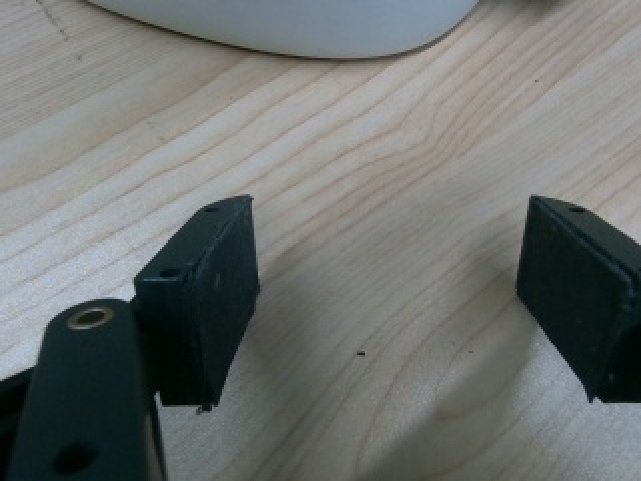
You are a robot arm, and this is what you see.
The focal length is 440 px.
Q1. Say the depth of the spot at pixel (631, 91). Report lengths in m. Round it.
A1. Approx. 0.13 meters

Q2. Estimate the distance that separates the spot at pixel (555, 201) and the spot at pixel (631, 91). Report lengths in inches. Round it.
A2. Approx. 4 inches

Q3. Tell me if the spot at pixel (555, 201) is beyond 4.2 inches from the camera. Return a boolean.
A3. False

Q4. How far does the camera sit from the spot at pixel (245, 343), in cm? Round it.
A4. Approx. 10 centimeters

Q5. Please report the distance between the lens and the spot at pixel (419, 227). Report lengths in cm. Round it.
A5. Approx. 11 centimeters

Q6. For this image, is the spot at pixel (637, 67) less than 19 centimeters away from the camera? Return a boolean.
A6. True

